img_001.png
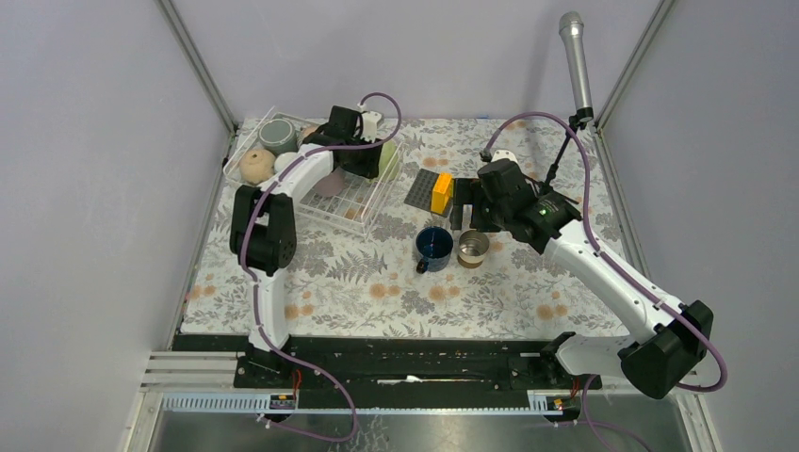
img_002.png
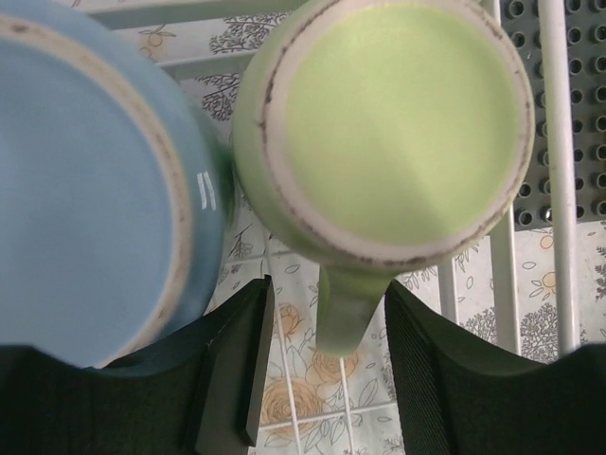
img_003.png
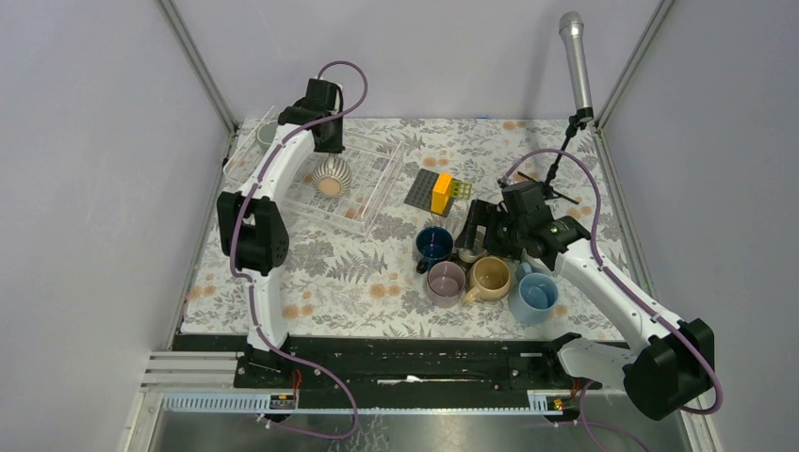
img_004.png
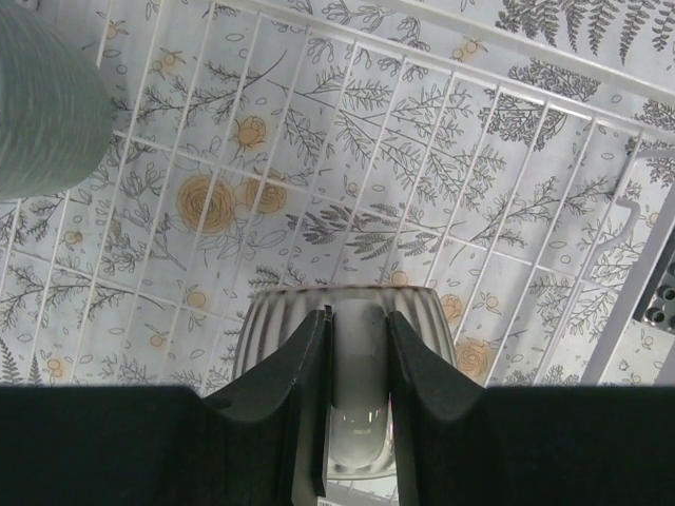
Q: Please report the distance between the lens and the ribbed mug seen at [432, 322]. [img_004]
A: Somewhere near 172 mm.
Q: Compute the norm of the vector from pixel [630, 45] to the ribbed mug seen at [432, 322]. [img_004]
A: Estimated: 229 mm.
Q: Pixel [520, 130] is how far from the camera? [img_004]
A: It's 279 mm away.
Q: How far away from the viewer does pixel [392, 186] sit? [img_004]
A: That's 292 mm.
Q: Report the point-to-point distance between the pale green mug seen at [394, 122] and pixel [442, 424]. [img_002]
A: It comes to 53 mm.
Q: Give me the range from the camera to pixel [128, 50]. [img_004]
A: The depth is 294 mm.
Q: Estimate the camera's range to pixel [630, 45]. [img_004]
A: I'd say 265 mm.
